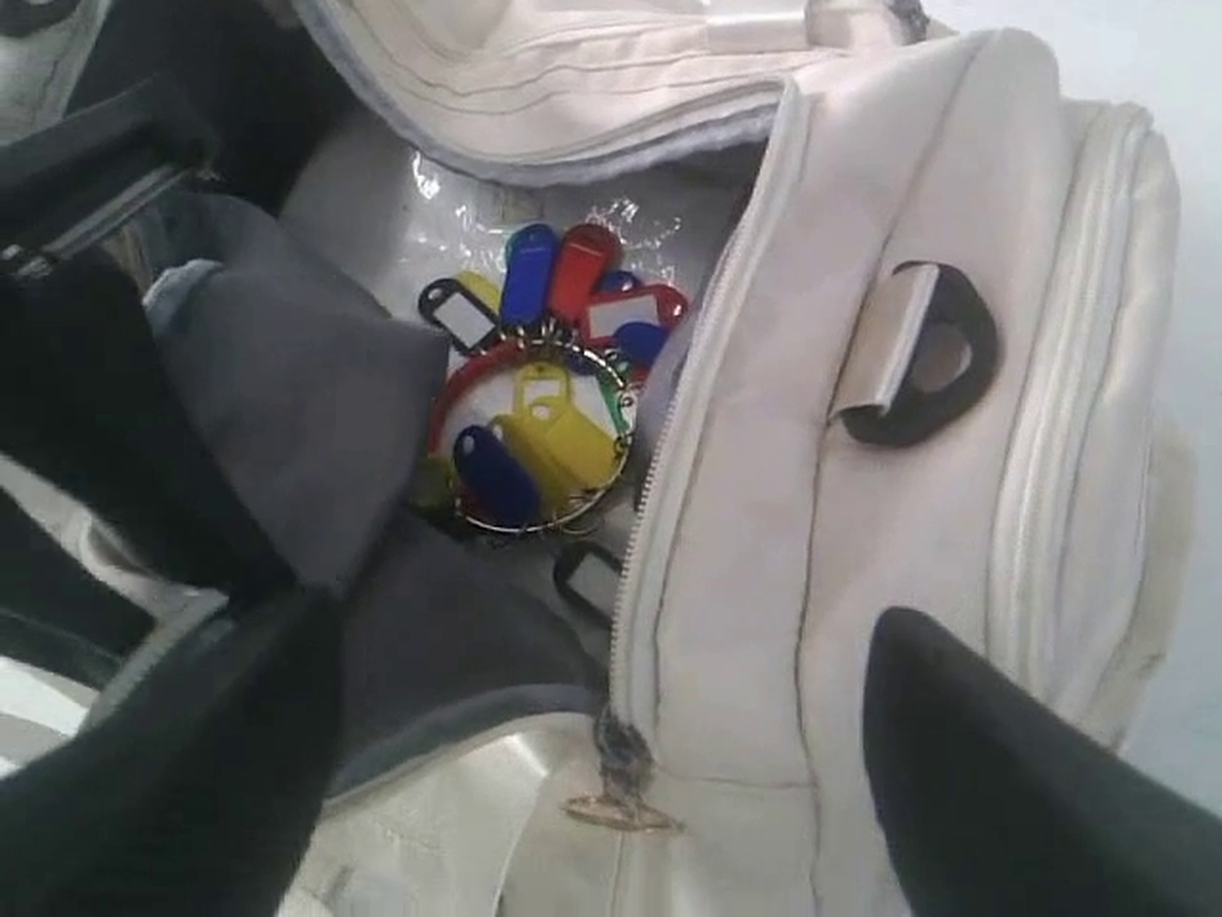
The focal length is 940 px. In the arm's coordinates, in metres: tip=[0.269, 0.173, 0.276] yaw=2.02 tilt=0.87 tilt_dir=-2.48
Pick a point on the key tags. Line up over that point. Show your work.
Key tags: pixel (545, 383)
Where the gripper would land: (693, 761)
Offset right in the picture: about -0.071 m
Offset up in the picture: about 0.162 m
Picture right, in the arm's axes = (cos(yaw), sin(yaw)) = (cos(2.02), sin(2.02)) = (-0.434, 0.901)
Picture up, in the arm's axes = (-sin(yaw), cos(yaw)) = (-0.901, -0.434)
Move = offset right * picture right + offset up * picture up = -0.071 * (-0.434, 0.901) + 0.162 * (-0.901, -0.434) = (-0.115, -0.134) m
Goal = tip + move = (0.269, 0.173) + (-0.115, -0.134) = (0.154, 0.039) m
Distance to move = sqrt((-0.115)^2 + (-0.134)^2) = 0.177 m
Lined up before moving (within 0.02 m)? 0.177 >= 0.02, so no
